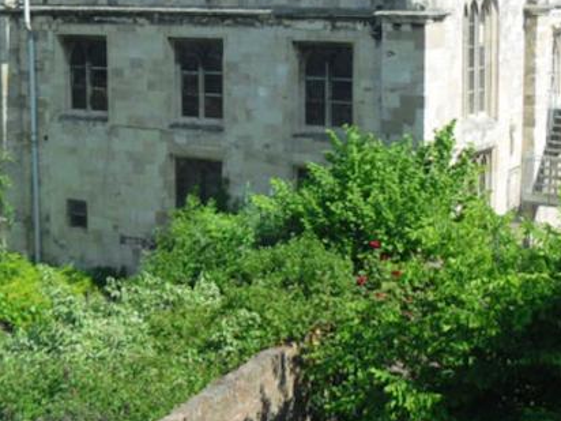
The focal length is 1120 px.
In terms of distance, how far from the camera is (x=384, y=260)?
41.5 feet

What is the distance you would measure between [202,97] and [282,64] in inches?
75.2

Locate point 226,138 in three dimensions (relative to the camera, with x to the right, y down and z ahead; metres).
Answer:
(-0.94, -1.27, 19.70)

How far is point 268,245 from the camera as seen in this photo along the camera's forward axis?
46.2ft

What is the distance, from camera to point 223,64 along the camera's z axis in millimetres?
19492

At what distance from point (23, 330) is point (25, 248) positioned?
10.7m

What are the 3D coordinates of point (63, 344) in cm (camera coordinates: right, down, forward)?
(-205, 125, 1086)

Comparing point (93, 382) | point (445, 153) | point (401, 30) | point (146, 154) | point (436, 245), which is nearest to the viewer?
point (93, 382)

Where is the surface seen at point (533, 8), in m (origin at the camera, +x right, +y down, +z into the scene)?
(4.94, -3.93, 21.59)

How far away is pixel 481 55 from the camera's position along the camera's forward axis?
1989 centimetres

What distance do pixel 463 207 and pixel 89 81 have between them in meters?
9.89

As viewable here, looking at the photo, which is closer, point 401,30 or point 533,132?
point 401,30

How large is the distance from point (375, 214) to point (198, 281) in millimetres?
2175

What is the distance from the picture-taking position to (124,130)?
68.5 ft

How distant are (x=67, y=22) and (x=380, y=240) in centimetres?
1038

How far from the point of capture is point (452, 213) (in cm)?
1392

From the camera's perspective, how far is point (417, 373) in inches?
394

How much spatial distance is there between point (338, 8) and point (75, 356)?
368 inches

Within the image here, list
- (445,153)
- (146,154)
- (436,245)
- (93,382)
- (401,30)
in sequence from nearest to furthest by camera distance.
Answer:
(93,382) → (436,245) → (445,153) → (401,30) → (146,154)

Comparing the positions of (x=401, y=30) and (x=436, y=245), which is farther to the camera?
(x=401, y=30)

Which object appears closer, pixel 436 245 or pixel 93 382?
pixel 93 382

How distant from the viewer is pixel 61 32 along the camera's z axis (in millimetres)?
21169

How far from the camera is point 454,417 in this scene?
947cm
